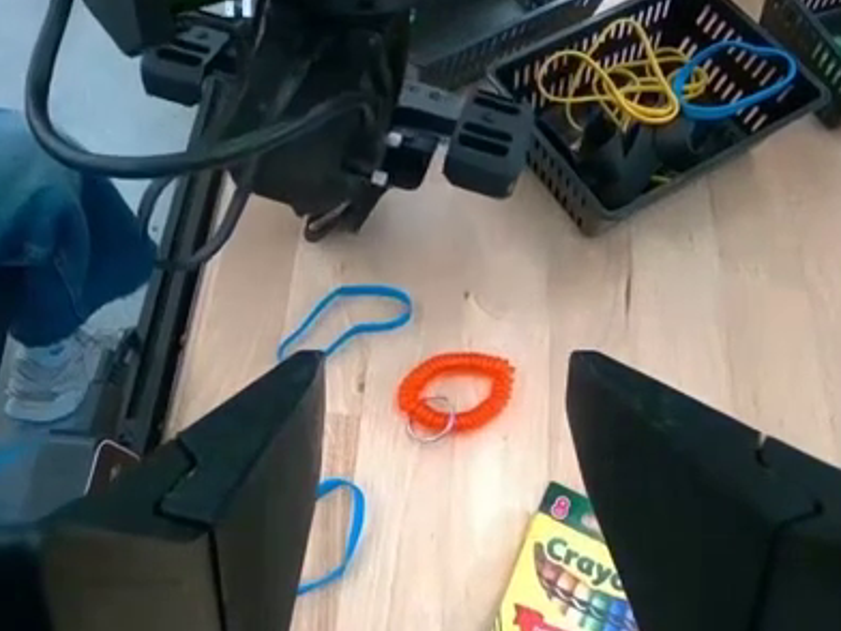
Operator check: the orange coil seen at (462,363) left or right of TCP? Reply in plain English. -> For alignment with the orange coil seen at (462,363), the direction of travel is right.
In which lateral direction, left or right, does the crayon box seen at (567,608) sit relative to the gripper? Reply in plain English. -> The side of the gripper that the crayon box seen at (567,608) is on is the right.
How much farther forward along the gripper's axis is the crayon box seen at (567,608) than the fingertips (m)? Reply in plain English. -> Ignoring sideways offset, the crayon box seen at (567,608) is ahead of the fingertips along the tool axis by 0.135 metres.
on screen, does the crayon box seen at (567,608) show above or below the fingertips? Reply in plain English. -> In the shot, the crayon box seen at (567,608) is below the fingertips.
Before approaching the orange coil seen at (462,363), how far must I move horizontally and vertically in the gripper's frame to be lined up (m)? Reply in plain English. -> In gripper coordinates, pointing the fingers straight at the orange coil seen at (462,363) calls for a shift of 0.026 metres right and 0.119 metres down.
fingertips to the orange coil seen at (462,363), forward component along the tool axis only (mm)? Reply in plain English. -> The approach depth from the fingertips to the orange coil seen at (462,363) is about 222 millimetres.
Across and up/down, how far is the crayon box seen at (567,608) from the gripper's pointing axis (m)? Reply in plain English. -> The in-plane displacement from the gripper axis to the crayon box seen at (567,608) amounts to 0.067 metres right and 0.192 metres down.
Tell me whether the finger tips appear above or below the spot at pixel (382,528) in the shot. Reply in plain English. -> The finger tips appear above the spot at pixel (382,528) in the shot.
